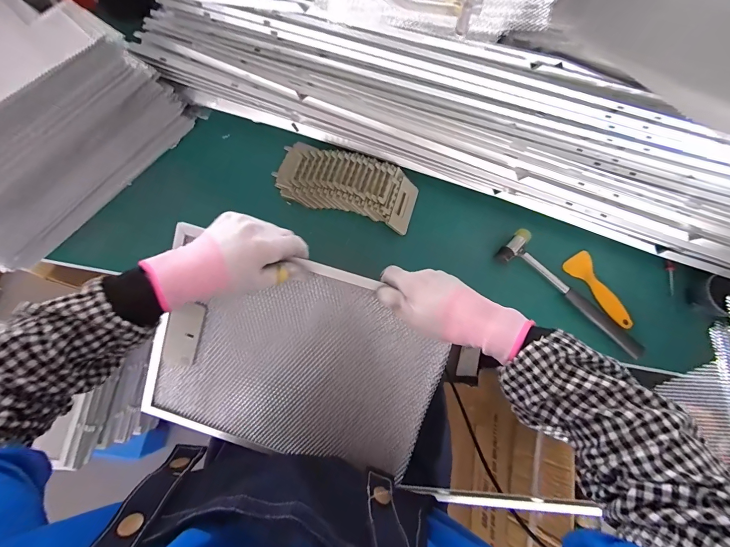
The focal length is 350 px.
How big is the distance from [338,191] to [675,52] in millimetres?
519

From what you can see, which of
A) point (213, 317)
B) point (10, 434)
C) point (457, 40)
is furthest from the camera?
point (457, 40)

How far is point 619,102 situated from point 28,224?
0.85 metres

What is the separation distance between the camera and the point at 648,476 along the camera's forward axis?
25.8 centimetres

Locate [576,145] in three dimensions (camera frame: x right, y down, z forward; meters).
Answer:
(0.312, -0.189, 0.513)

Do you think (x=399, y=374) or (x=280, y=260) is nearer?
(x=280, y=260)

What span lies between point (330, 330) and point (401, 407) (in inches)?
5.08

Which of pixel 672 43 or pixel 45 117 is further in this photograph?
pixel 672 43

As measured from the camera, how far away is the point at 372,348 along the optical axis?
0.42 metres

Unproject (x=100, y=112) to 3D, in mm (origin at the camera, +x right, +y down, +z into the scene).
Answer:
(-362, -220, 475)

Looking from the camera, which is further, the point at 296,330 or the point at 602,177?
the point at 602,177

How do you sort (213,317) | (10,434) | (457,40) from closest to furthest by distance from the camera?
(10,434) < (213,317) < (457,40)

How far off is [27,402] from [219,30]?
1.833 feet

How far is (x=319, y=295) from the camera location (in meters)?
0.40

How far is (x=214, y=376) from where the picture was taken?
1.459 feet

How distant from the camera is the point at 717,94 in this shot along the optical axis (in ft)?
1.53

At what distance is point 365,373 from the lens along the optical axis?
1.412 feet

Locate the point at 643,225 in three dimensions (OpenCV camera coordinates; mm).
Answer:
(407, -71, 507)

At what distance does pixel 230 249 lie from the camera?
0.34m

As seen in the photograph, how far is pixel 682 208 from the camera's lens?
50.2 centimetres

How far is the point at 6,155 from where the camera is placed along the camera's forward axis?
1.389 feet

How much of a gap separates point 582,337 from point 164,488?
54.6cm

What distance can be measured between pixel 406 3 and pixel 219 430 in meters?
0.52
